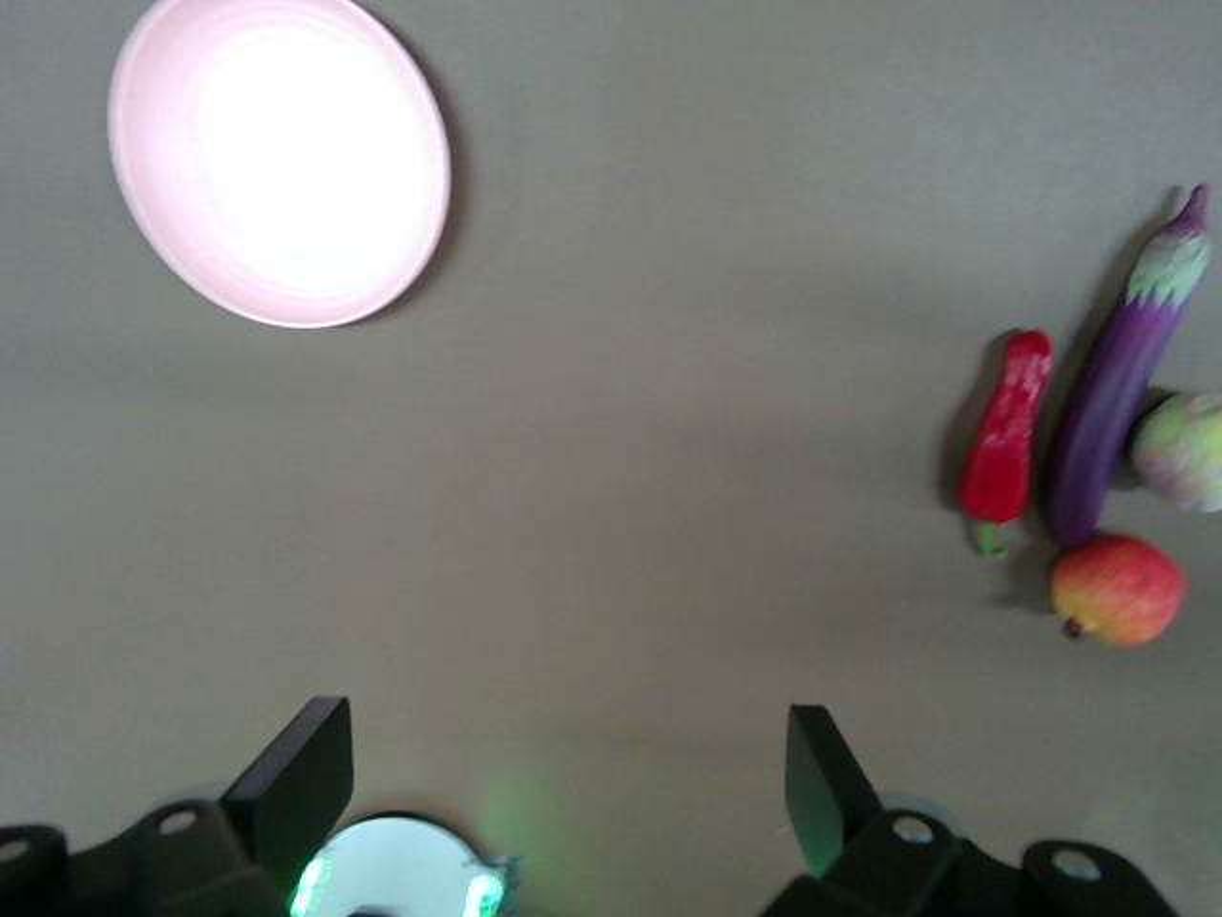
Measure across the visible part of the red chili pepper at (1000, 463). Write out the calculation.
Actual size ≈ 16.5 cm
Edge pixels: (979, 548), (1033, 331)
Size in pixels = √((1033 − 979)² + (548 − 331)²) = 224 px
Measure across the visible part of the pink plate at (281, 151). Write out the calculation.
Actual size ≈ 19.9 cm
Edge pixels: (115, 164), (449, 164)
Size in pixels = 449 − 115 = 334 px
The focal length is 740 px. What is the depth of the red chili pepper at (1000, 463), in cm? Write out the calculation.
Depth = focal length × actual size ÷ size in pixels = 740 × 16.5 ÷ 224 = 54.5 cm
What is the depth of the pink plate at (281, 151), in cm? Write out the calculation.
Depth = focal length × actual size ÷ size in pixels = 740 × 19.9 ÷ 334 = 44.1 cm
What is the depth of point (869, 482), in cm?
54.4
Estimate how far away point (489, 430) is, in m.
0.529
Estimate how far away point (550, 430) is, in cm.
52.9
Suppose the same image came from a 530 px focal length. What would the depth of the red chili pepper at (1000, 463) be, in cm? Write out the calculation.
Depth = focal length × actual size ÷ size in pixels = 530 × 16.5 ÷ 224 = 39.0 cm
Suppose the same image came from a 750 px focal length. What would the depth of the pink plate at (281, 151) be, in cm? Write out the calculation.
Depth = focal length × actual size ÷ size in pixels = 750 × 19.9 ÷ 334 = 44.7 cm
